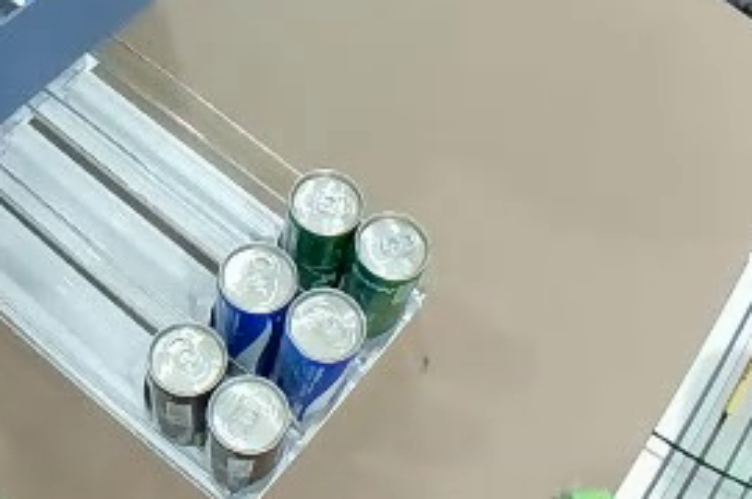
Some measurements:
The width across the blue can at <256, 286> works out to 45 millimeters.
The depth of the dark can at <187, 356> is 632 millimeters.
For the dark can at <187, 356>, the width is 42 millimeters.
Measured in 3D, the distance from the dark can at <187, 356> to the blue can at <256, 286> is 63 millimeters.
